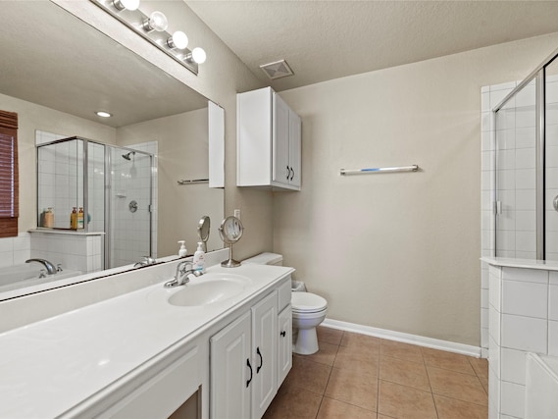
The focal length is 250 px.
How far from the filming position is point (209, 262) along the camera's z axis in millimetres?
1689

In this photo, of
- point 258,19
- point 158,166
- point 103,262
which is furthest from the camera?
point 258,19

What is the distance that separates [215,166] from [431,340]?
2.25 m

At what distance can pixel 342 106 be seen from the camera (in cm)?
243

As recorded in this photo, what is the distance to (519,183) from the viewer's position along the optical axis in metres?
1.90

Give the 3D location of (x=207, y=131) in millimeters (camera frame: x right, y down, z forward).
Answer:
(-488, -523, 1678)

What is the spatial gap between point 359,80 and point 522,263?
6.16 feet

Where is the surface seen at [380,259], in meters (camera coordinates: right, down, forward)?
(0.90, 0.45, 2.31)

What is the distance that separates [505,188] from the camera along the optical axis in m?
1.97

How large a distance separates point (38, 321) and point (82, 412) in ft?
1.79

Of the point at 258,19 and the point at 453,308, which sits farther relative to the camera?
the point at 453,308

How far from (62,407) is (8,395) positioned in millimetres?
145

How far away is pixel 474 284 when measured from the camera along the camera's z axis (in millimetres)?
2063

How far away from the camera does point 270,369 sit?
1.33 metres

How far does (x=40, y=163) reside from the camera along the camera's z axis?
2.76 ft

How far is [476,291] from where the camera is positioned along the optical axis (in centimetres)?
206

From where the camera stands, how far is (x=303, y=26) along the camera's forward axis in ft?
5.71

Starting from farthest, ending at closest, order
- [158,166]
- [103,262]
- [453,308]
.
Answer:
1. [453,308]
2. [158,166]
3. [103,262]

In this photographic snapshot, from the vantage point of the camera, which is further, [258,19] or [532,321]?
[258,19]

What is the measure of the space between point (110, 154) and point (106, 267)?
50 cm

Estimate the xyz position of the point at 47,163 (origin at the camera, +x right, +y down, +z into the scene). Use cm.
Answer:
(-83, -17, 86)

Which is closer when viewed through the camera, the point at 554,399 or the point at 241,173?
the point at 554,399

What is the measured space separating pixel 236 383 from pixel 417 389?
1.32 m
